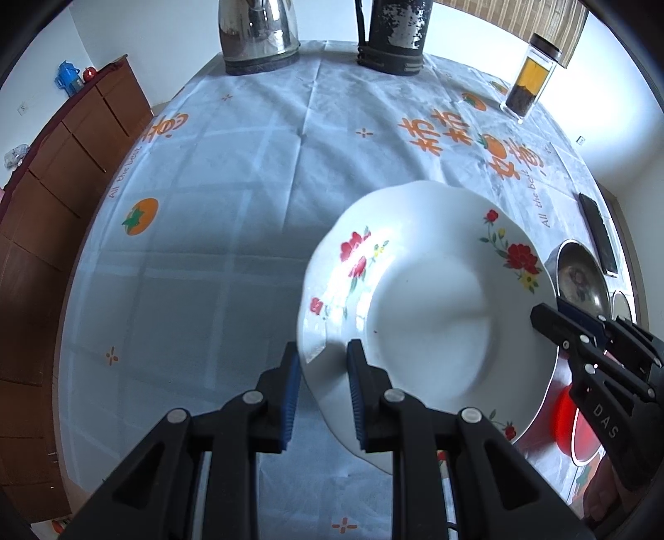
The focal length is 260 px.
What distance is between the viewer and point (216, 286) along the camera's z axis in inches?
8.35

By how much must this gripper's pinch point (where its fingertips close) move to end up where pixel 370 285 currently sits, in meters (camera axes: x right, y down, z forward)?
(0.027, -0.034, 0.017)

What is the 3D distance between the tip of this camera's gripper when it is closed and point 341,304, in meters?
0.026

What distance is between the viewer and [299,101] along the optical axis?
303 mm

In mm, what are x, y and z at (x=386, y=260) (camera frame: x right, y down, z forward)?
(38, -15, 152)

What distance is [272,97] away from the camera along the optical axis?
310 mm

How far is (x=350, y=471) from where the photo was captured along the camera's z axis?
6.40 inches

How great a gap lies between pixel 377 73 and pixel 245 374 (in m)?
0.514

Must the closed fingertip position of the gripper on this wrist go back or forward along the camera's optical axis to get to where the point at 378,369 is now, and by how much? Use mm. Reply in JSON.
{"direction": "back", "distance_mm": 34}

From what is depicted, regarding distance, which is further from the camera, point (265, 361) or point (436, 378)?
point (265, 361)

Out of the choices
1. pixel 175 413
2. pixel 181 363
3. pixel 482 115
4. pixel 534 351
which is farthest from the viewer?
pixel 482 115

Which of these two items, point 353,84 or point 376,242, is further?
point 353,84

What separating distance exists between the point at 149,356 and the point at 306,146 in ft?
0.926

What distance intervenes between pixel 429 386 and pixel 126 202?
1.264 feet

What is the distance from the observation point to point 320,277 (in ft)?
0.415

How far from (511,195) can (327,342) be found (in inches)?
12.31

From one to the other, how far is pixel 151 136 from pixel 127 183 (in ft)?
0.350

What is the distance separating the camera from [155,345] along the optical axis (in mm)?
193

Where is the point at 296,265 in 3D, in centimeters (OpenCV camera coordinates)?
(-2.5, -1.6, 21.9)

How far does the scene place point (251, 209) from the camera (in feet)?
0.783

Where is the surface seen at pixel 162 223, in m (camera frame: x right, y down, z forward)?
(-0.182, -0.067, 0.236)

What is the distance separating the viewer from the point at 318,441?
0.171 m

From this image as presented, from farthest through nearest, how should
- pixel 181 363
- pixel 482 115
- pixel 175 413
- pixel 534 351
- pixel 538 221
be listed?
pixel 482 115 > pixel 538 221 > pixel 181 363 > pixel 534 351 > pixel 175 413

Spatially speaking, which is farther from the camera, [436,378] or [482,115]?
[482,115]

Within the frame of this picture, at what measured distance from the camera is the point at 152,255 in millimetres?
223

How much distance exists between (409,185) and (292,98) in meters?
0.293

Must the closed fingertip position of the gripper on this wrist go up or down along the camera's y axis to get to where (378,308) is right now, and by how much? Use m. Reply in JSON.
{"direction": "up", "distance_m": 0.020}
